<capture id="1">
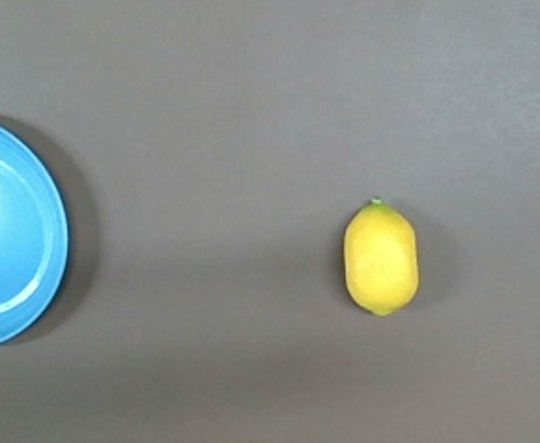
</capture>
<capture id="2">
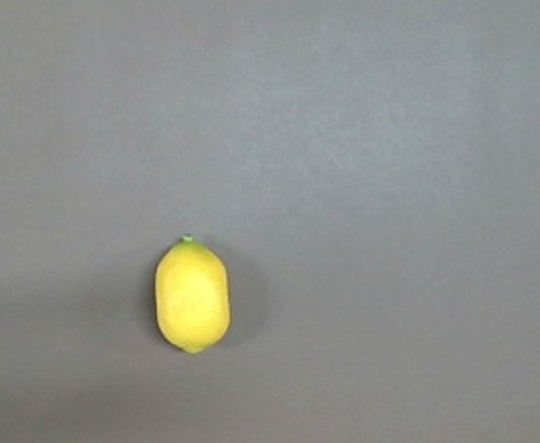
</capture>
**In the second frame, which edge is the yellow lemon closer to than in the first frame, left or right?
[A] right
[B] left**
B

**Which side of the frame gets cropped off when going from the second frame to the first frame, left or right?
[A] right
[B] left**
A

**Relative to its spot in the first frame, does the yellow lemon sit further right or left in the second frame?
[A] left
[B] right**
A

